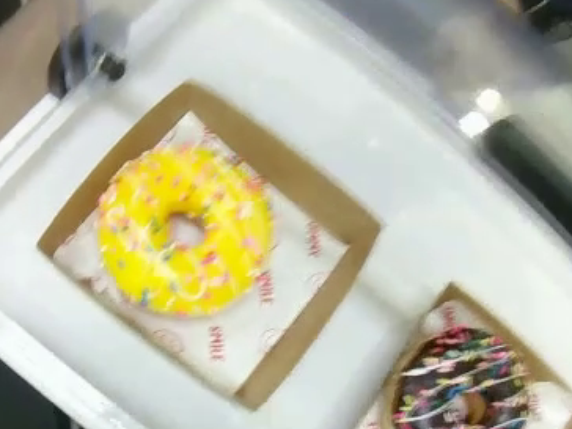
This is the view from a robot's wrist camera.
1. Along the optical axis, what's the offset from pixel x=431, y=371 to pixel x=40, y=58? (Unit: inches) Number only.
1.9
2. What depth would a depth sensor at the camera report for pixel x=190, y=278? (Unit: inches) Number only.
10.5
3. How much distance separates the camera from pixel x=107, y=150? (Unit: inches) Number only.
11.6
4. In terms of distance to the camera, which is greater: pixel x=261, y=307 or pixel x=209, y=11?
pixel x=209, y=11
5. How far off is pixel x=373, y=181 from whoever took this picture? (Unit: inches) Number only.
12.9
